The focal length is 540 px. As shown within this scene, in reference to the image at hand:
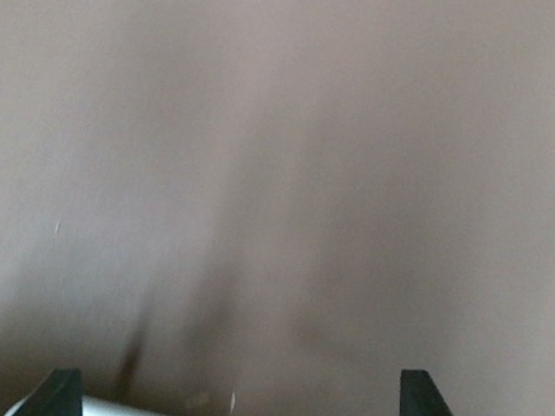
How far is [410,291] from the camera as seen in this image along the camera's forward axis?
15.94 inches

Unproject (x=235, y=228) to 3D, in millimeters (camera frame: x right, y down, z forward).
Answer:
(-30, 14, 384)

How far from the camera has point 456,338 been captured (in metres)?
0.409

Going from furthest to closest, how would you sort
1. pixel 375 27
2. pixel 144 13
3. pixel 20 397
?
pixel 375 27
pixel 144 13
pixel 20 397

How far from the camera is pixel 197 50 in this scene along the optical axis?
0.385 meters

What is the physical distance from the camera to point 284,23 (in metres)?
0.398

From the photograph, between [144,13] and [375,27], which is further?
[375,27]

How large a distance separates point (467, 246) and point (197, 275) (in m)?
0.204

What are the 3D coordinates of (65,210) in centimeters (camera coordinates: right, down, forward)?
(-14.3, 0.1, 36.3)

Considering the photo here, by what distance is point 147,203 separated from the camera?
1.226 feet

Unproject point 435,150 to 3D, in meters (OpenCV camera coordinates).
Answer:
(0.121, -0.045, 0.415)

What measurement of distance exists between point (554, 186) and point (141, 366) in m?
0.342

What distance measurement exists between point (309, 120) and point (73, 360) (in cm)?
23.1

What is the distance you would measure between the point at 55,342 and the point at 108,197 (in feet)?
0.331

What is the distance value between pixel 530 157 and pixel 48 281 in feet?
1.216

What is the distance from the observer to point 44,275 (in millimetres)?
359

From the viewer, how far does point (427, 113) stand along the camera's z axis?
1.362 feet

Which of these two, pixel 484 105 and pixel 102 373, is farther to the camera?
pixel 484 105

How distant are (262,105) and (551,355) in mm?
293

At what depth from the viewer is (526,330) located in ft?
1.377

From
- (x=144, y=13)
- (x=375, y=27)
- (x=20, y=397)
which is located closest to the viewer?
(x=20, y=397)

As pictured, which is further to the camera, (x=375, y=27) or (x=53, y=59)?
(x=375, y=27)

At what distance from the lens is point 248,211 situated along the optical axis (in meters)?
0.386
